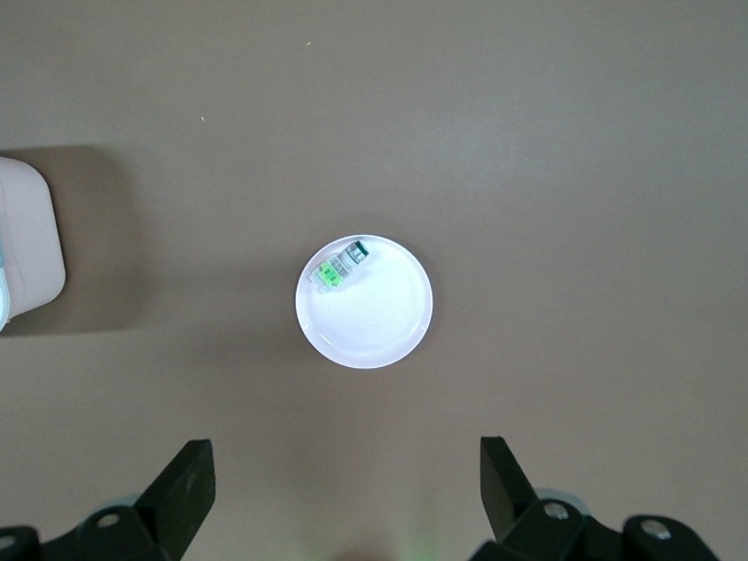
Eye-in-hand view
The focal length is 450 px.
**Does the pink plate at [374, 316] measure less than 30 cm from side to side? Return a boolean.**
true

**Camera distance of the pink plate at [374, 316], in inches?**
approx. 24.6 in

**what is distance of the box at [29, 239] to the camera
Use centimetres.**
approx. 54.9 cm

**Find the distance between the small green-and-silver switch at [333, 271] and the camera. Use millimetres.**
approx. 590 mm

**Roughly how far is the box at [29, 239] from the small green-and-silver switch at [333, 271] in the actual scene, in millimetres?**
approx. 374 mm

